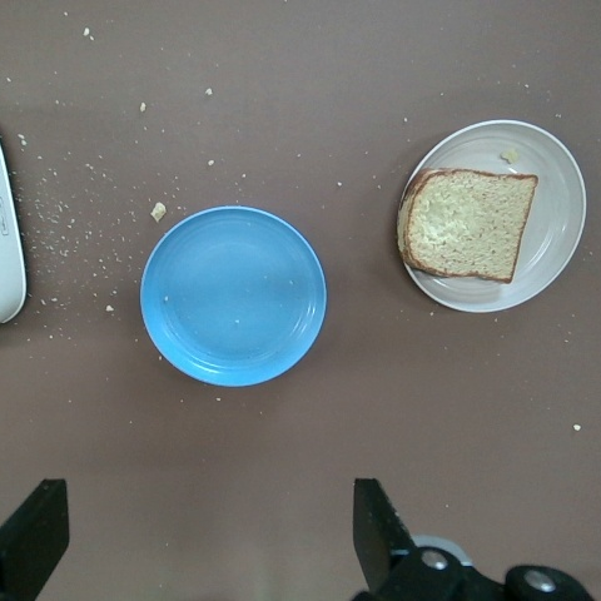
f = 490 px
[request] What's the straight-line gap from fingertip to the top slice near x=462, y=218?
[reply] about 16.7in
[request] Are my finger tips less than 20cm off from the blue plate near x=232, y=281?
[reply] no
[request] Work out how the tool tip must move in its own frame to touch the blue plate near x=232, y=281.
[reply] left by 0.1in, up by 2.2in, forward by 14.7in
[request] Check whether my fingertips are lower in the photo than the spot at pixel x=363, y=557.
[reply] no
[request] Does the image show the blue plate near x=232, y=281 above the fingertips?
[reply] yes
